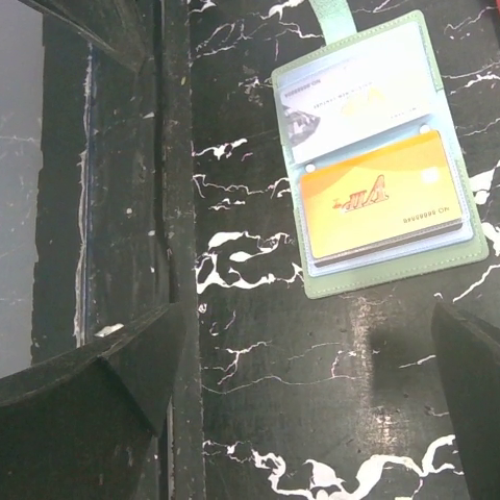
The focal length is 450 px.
> Which way, left or right, should the robot turn its wrist to bring the orange card seen at x=381, y=200 to the middle of the picture?
right
> If a scanner read this picture from top to bottom, which of the orange card seen at x=381, y=200 or the pale credit card seen at x=363, y=94 would get scanned first?
the pale credit card
> Which side should I shove the pale credit card seen at x=363, y=94 from, right or left, so it slides out of the frame across the closer side edge?
left
